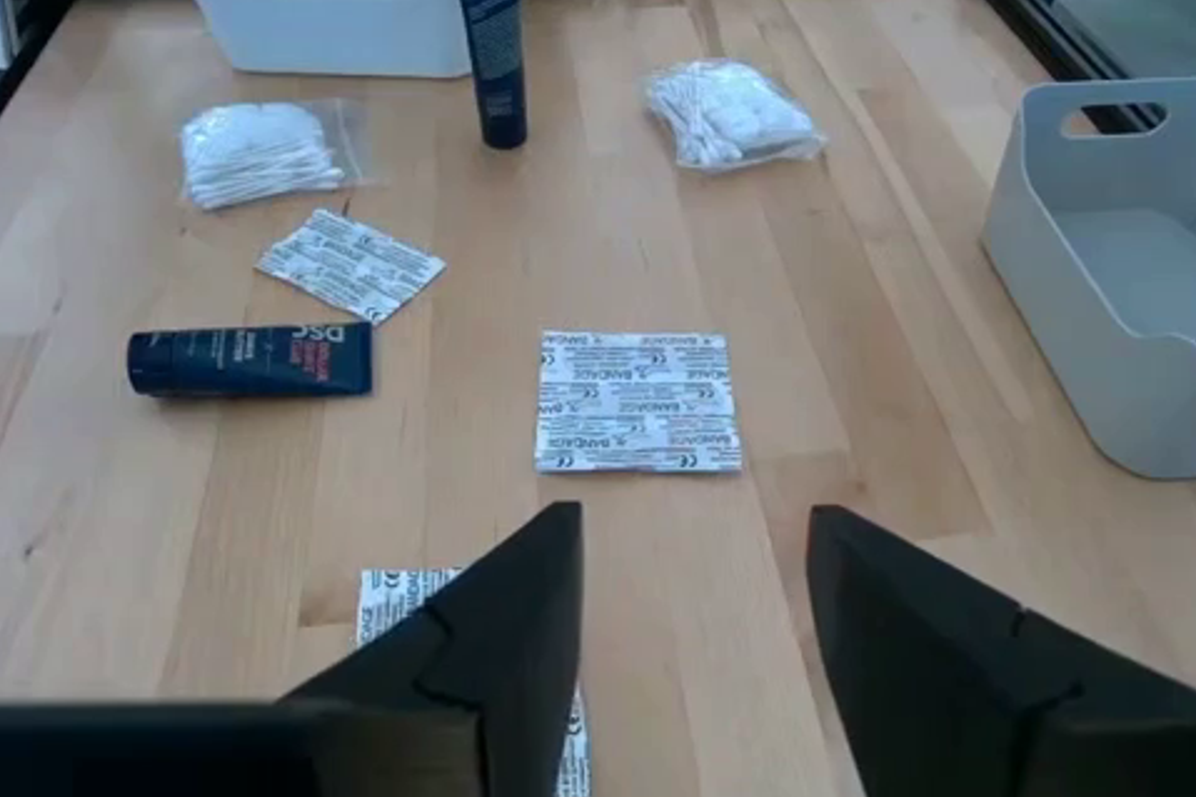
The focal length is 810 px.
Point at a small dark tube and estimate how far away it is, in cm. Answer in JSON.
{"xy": [263, 358], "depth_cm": 36.9}
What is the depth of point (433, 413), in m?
0.372
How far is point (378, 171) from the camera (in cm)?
48.8
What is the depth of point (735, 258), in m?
0.441
